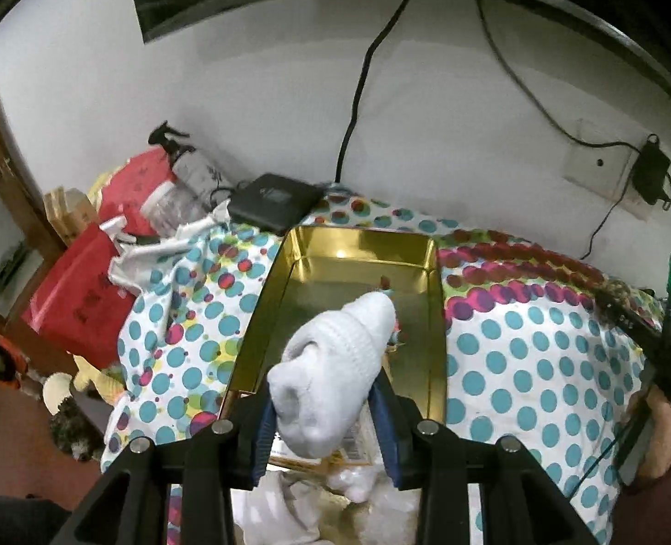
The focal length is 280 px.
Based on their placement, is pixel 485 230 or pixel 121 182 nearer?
pixel 485 230

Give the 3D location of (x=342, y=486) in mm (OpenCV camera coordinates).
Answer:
(6, 142, 149)

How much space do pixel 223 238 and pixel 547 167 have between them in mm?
441

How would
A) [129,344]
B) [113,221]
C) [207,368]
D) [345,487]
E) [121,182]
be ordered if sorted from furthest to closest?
[121,182] → [113,221] → [129,344] → [207,368] → [345,487]

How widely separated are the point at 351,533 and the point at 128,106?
724mm

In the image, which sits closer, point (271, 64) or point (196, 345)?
point (196, 345)

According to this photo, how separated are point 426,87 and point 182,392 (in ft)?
1.379

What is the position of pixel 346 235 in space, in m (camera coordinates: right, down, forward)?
(0.012, -0.039, 0.297)

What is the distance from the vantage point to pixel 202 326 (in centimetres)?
28.2

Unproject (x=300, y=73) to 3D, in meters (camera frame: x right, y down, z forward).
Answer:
(-0.042, -0.258, 0.295)

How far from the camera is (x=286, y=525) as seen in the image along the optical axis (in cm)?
11.8

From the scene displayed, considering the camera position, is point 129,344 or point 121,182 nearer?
point 129,344

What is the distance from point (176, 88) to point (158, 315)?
0.372 metres

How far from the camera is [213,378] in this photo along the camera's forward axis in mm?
241

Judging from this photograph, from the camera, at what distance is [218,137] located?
0.407 m

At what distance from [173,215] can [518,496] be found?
0.443m

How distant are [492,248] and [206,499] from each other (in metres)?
0.386

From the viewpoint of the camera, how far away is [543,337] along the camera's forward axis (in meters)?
0.244

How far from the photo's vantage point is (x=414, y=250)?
0.295 meters

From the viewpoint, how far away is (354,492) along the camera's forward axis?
0.478 ft

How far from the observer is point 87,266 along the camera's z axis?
10.74 inches

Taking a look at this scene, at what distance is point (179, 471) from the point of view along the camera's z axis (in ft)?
0.177

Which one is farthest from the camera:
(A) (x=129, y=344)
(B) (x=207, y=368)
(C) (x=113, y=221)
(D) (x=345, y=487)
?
(C) (x=113, y=221)
